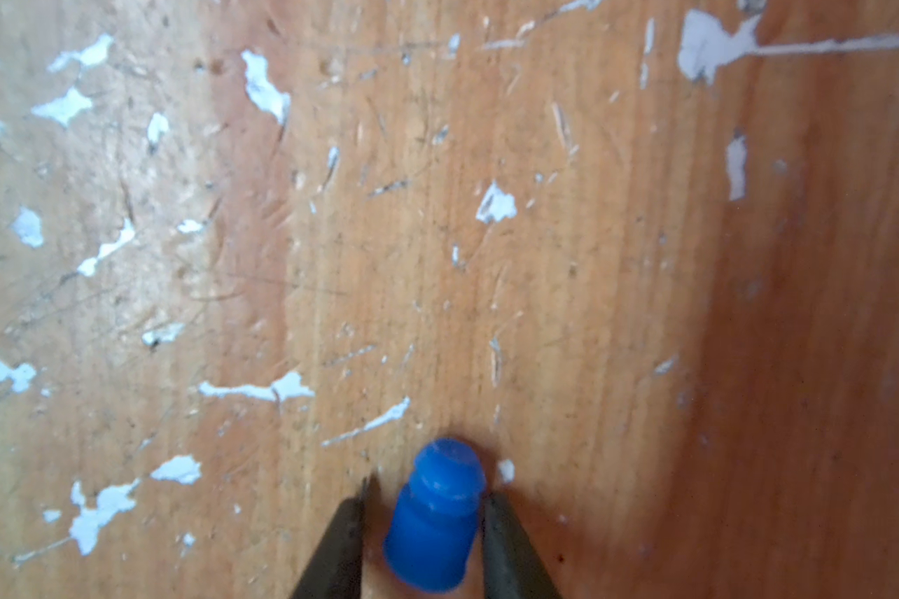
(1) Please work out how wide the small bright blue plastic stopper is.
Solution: 0.016 m wide.
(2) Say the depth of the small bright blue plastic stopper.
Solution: Somewhere near 0.087 m.
